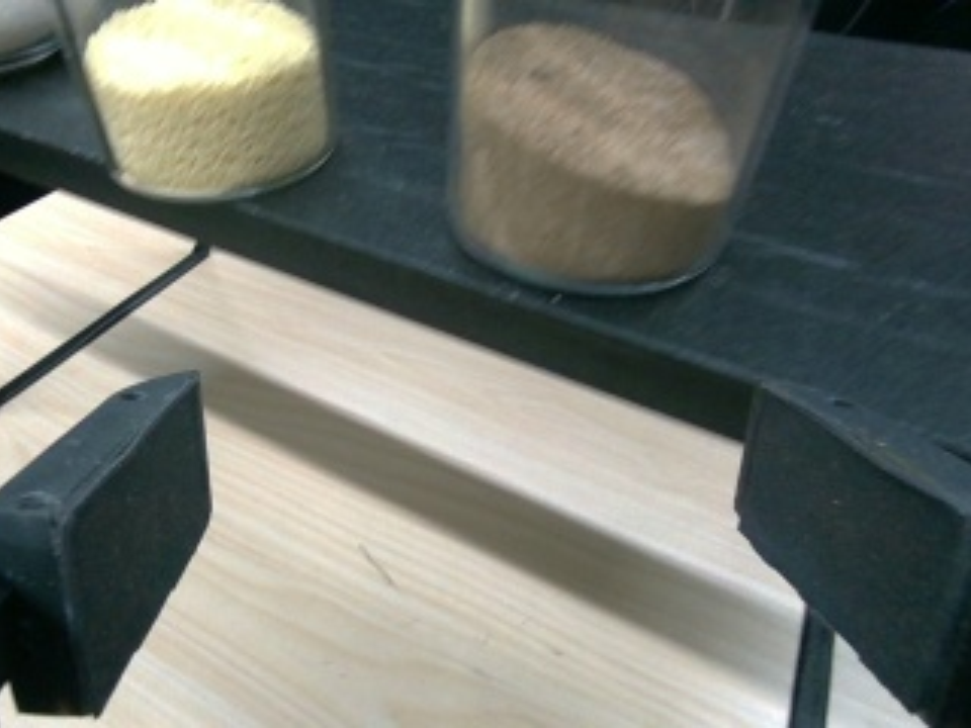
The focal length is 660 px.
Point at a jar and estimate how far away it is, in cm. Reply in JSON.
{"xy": [614, 92], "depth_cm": 10.8}
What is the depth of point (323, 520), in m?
0.343
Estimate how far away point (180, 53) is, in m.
0.132
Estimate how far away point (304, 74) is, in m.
0.146
